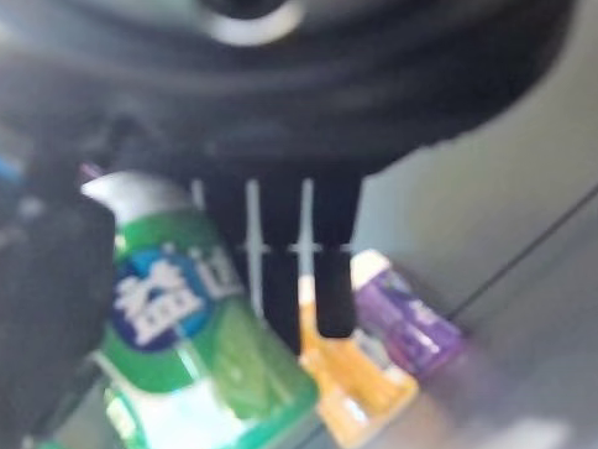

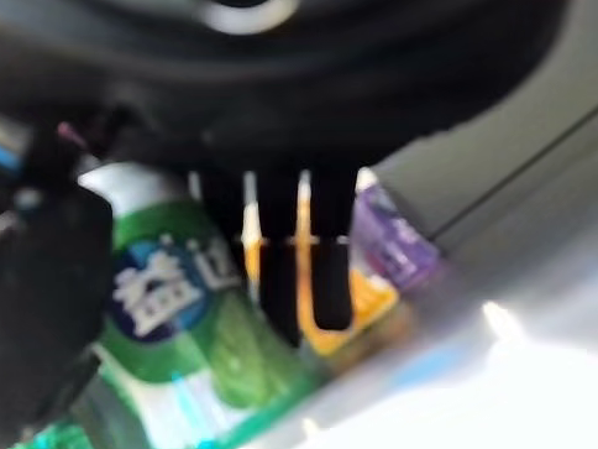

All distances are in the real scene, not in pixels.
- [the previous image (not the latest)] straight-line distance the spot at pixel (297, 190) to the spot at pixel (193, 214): 1 inch
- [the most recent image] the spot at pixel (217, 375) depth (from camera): 3 inches
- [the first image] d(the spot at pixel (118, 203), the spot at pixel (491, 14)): 3 inches
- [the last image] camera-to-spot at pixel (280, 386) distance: 3 inches
